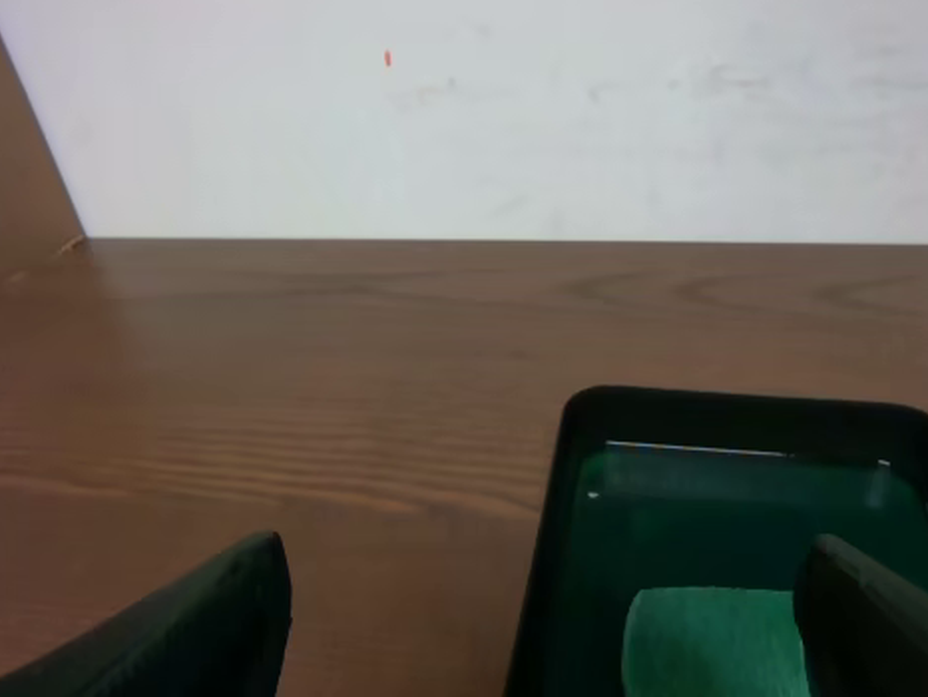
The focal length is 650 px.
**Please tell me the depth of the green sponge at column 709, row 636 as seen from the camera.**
8.9 inches

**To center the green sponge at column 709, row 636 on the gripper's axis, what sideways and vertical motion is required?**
2.3 inches to the right, 4.8 inches down

